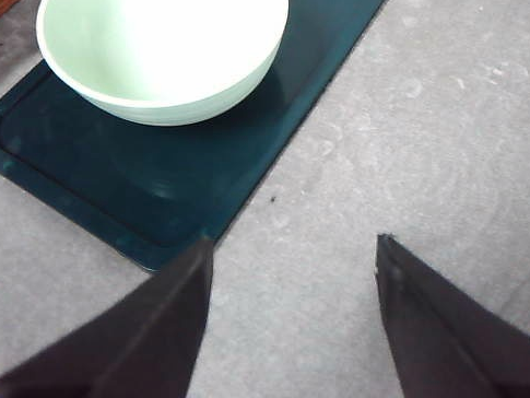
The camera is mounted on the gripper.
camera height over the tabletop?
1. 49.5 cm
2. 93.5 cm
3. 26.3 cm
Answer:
3
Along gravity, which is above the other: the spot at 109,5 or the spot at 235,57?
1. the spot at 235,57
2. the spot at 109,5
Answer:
2
